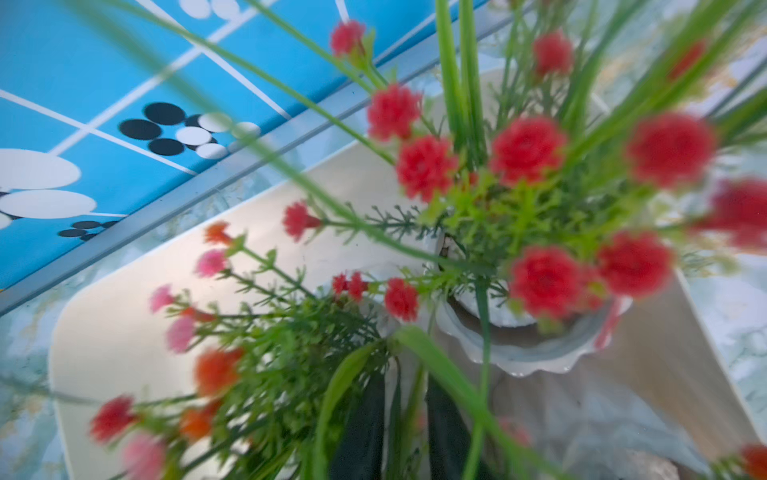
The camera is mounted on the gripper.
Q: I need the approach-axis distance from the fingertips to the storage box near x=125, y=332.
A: 97 millimeters
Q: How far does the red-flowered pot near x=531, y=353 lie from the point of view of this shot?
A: 113 millimeters
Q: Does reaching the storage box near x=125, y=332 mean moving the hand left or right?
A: left
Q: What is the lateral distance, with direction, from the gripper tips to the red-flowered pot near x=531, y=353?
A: right: 56 millimeters
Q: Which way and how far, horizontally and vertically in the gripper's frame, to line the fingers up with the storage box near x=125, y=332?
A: left: 220 millimeters / down: 74 millimeters
